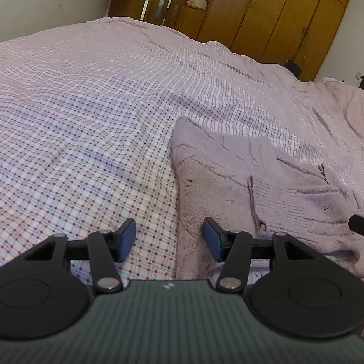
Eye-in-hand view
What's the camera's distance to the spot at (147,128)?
The spot at (147,128) sits about 23.5 centimeters away.

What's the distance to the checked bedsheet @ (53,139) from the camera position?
18.0 centimeters.

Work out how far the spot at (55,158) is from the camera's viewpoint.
Estimated at 16.7 centimeters.

